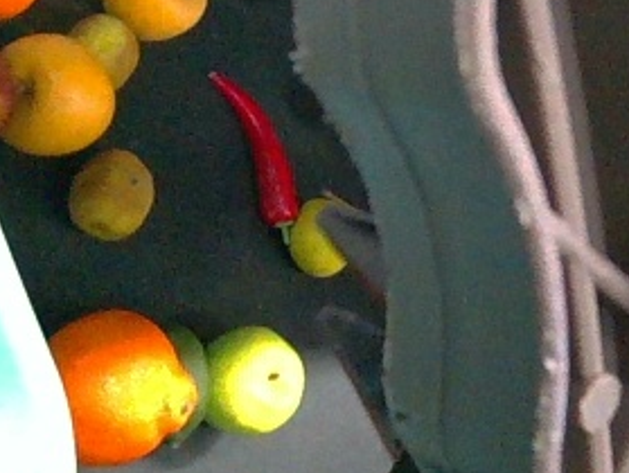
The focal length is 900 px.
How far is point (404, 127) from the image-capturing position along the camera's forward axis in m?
0.063

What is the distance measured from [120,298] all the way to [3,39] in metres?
0.197

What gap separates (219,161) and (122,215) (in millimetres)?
161

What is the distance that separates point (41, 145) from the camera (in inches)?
23.88

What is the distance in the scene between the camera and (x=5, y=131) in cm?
59.8

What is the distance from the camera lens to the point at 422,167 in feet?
0.207

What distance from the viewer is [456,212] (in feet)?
0.205

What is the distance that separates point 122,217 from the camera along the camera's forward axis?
640 millimetres

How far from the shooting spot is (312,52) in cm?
6.7

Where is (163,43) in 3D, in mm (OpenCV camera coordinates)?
(-125, -163, 776)

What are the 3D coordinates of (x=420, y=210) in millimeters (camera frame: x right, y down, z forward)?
(8, -2, 64)

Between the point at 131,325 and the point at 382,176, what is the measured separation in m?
0.528

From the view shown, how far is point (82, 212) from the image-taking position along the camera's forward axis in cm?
63.5

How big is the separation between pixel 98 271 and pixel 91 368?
0.111 meters

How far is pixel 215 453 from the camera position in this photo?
0.682 metres

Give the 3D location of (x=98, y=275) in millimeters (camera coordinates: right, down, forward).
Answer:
(-147, 26, 648)
